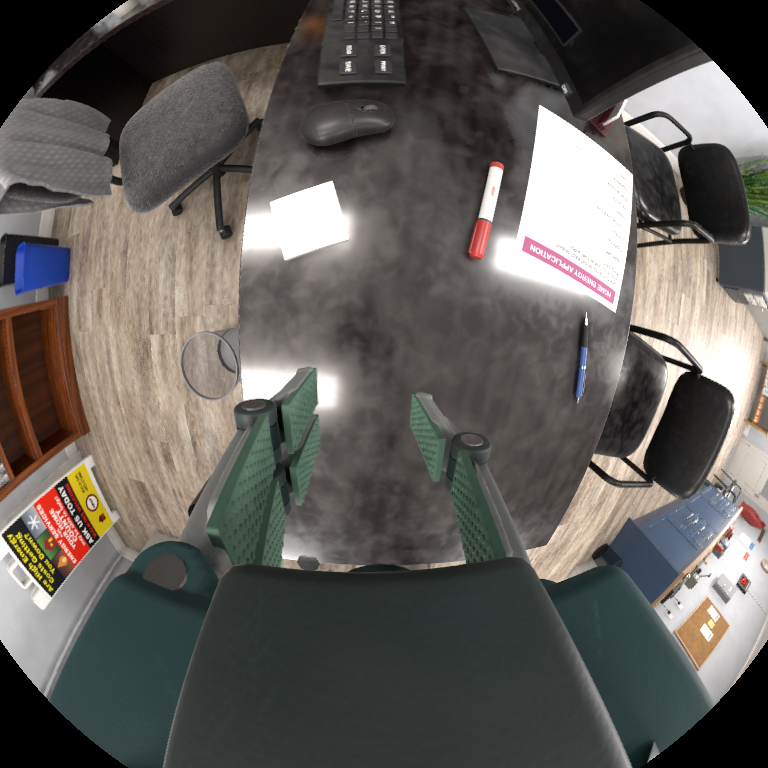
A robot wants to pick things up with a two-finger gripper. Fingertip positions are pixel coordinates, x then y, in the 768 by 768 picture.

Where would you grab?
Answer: [[471, 203], [498, 215]]

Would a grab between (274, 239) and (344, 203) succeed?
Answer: Yes

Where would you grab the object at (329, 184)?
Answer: [[273, 234], [347, 209]]

